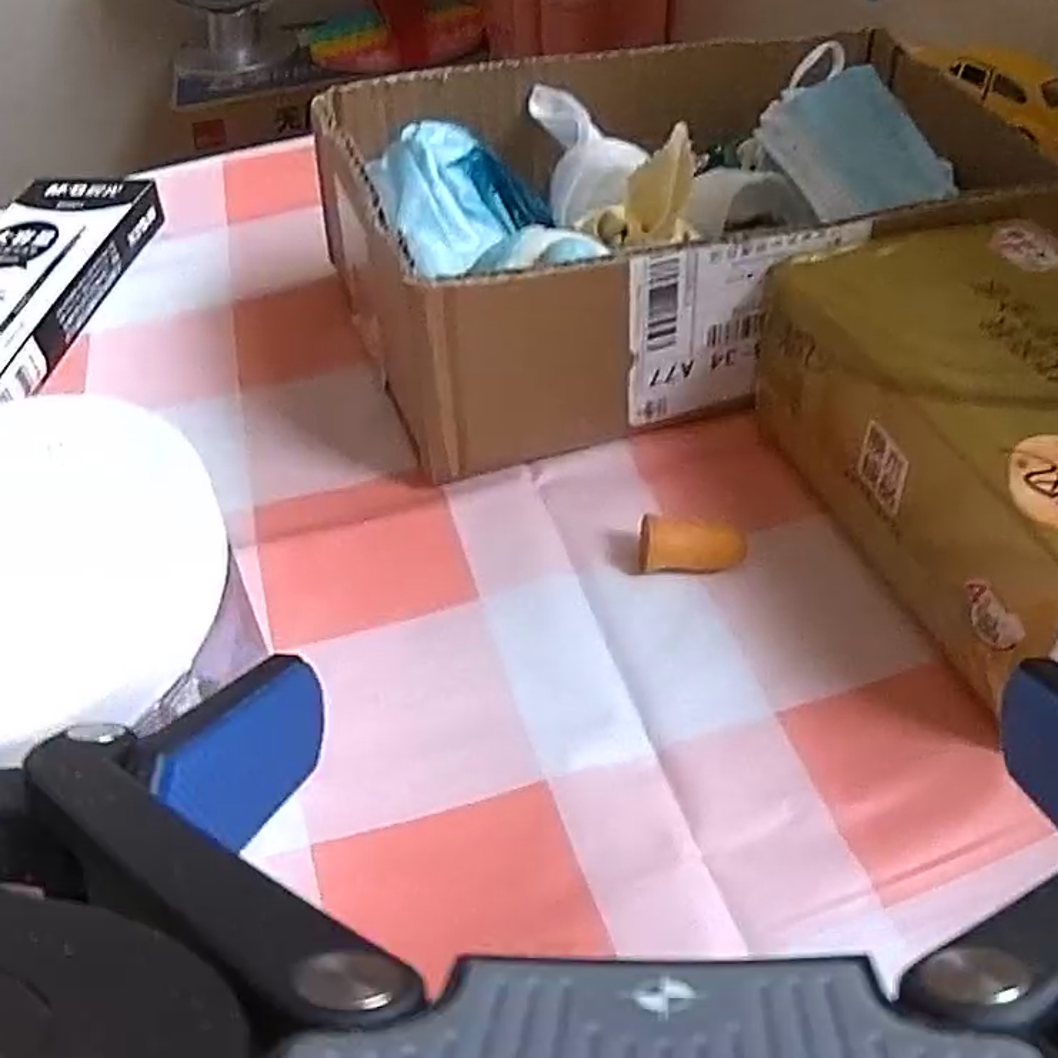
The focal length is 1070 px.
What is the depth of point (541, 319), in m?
0.27
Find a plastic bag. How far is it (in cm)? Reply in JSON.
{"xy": [588, 157], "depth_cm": 35.8}
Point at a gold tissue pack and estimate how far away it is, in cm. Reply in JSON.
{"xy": [1033, 440], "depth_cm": 23.2}
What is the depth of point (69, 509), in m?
0.19
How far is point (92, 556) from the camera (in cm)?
18.5
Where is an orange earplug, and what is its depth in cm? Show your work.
Position in the image: (688, 544)
Opposite edges: (638, 542), (745, 557)
Size in pixels = sqrt((745 - 638)**2 + (557 - 542)**2) = 108 px
True size ~ 2.9 cm
Depth = focal length * true size / size in pixels = 1070 * 2.9 / 108 = 28.7 cm
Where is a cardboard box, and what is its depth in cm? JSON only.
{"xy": [530, 343], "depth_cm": 27.7}
